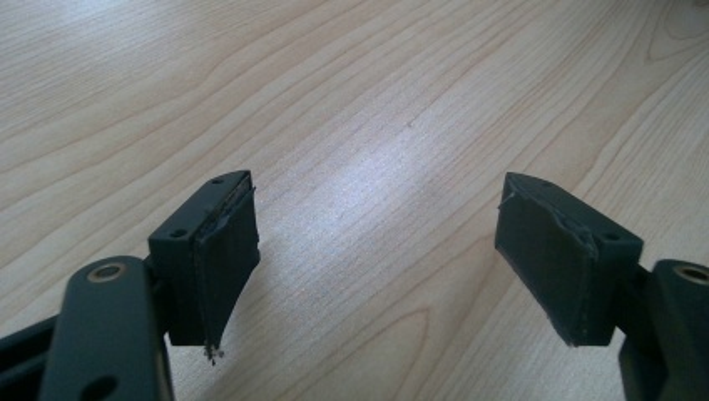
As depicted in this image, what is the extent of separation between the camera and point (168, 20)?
0.158 meters

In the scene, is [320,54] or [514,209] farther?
[320,54]

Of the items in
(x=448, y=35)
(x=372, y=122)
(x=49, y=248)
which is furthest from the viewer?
(x=448, y=35)

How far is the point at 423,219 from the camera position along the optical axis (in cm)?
12.9

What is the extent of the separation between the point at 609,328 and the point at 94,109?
172mm

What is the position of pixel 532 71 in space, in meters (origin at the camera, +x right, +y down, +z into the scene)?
(0.085, -0.061, 0.170)

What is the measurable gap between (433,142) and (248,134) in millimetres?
72

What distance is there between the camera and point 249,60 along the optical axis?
0.153m

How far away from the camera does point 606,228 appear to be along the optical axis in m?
0.071

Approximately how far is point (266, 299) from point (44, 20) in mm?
152

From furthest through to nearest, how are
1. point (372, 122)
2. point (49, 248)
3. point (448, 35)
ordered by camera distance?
point (448, 35) → point (372, 122) → point (49, 248)

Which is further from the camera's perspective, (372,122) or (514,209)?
(372,122)

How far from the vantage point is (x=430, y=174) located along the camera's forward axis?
138 mm

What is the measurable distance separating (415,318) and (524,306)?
37 millimetres

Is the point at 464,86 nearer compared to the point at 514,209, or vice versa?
the point at 514,209

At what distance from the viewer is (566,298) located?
0.250ft

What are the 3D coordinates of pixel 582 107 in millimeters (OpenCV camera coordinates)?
(104, -42, 163)

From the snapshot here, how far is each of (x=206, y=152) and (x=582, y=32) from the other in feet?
0.639

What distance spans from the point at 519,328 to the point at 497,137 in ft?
0.247

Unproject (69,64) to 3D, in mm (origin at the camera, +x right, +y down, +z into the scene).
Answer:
(-112, -54, 142)

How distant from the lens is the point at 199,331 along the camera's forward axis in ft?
0.244

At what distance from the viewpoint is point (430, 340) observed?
4.40 inches

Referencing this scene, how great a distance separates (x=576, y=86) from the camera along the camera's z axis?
16.8 centimetres
